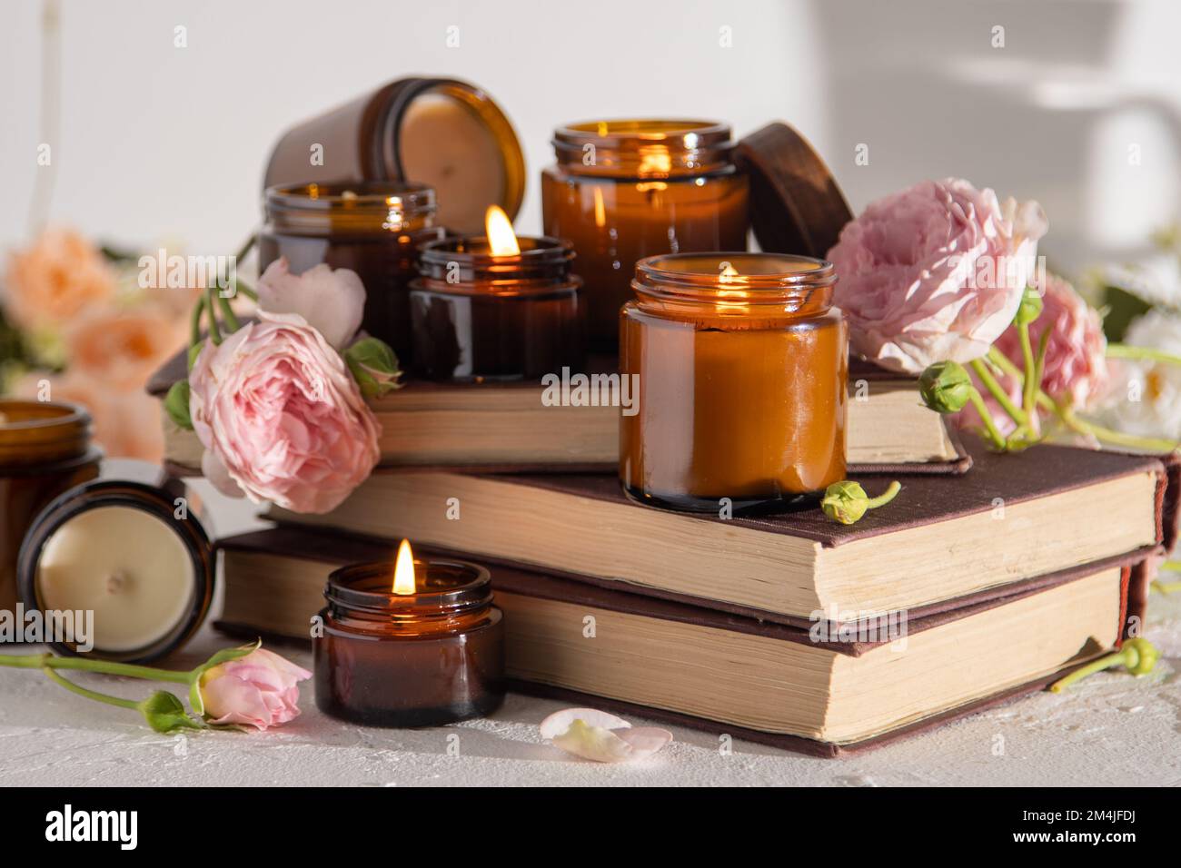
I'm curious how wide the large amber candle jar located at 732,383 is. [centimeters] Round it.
Roughly 6 cm.

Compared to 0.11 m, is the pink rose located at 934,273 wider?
no

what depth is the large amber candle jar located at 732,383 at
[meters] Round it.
It's 0.61 m away.

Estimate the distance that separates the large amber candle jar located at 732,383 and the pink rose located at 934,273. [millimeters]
roughly 74 mm

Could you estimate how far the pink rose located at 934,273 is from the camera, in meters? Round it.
About 0.65 m from the camera.

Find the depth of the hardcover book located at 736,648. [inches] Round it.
I'd say 24 in.

